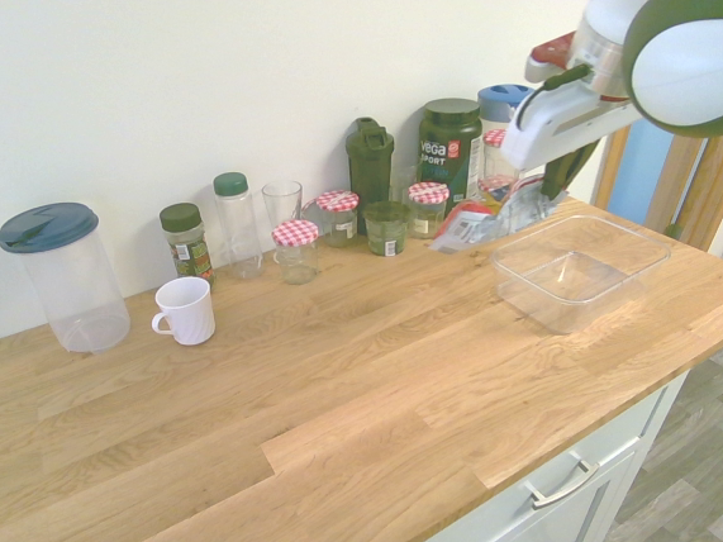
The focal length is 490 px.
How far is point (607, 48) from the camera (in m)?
0.42
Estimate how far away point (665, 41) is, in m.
0.31
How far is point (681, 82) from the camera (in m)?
0.31
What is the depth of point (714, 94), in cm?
30.4
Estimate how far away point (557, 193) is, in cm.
60.1
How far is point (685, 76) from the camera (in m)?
0.31
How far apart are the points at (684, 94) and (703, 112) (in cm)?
1.7
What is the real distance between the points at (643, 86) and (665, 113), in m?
0.02
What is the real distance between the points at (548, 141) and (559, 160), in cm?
9.2
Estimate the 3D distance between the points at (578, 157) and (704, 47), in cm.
26.4
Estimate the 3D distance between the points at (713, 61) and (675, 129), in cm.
5.3
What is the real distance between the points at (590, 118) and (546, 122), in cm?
6.9
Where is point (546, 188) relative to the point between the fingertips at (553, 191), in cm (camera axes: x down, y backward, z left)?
-0.4, 0.4, 1.1
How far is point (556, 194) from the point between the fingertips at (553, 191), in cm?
1.8
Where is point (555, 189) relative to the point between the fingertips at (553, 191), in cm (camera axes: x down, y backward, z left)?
0.1, 2.0, 0.7
